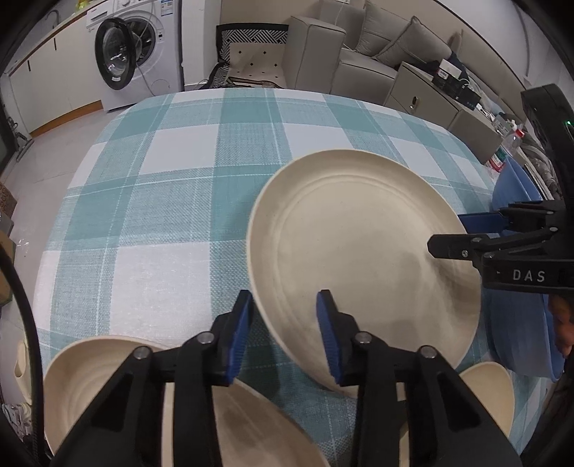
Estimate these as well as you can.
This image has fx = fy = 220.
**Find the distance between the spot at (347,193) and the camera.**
18cm.

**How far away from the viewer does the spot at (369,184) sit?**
19cm.

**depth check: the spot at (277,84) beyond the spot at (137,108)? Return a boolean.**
True

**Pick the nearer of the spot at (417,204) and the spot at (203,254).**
The spot at (203,254).

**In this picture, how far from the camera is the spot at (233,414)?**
9cm.

